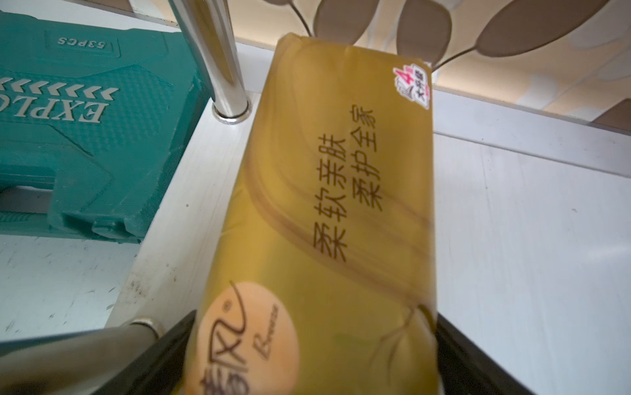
How far should the end effector advance along its axis to be level with the green tool case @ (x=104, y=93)? Answer: approximately 13.3 cm
Aligning with the green tool case. Lateral correction? Vertical correction? Answer: left 17.2 cm, then up 7.7 cm
